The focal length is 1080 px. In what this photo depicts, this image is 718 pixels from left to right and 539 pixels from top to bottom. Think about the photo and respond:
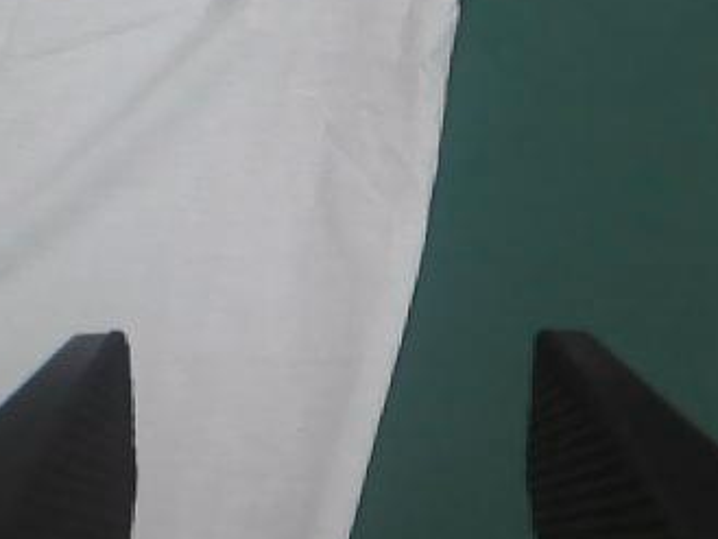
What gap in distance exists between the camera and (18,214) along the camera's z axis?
0.333 meters

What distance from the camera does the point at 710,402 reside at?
0.319m

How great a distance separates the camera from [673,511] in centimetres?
8.6

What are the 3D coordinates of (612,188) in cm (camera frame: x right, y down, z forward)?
(7.9, -2.6, 34.2)

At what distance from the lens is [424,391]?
320 millimetres

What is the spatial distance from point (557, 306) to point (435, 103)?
0.241ft

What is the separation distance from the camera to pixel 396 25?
34.4 cm

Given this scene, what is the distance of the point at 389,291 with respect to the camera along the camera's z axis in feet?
1.075

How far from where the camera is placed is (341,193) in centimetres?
33.3

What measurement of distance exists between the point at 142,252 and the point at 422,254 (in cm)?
8.6

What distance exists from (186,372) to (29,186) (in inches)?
3.13

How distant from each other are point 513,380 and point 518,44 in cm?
11.4

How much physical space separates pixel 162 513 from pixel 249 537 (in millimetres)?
25

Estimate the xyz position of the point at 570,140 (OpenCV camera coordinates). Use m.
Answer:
(0.068, -0.041, 0.348)

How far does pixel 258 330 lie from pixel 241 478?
4.2 cm

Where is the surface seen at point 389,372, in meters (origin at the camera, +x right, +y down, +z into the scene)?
(0.009, 0.029, 0.320)

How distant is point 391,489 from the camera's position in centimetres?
31.1

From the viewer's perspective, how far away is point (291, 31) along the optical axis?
1.141 ft
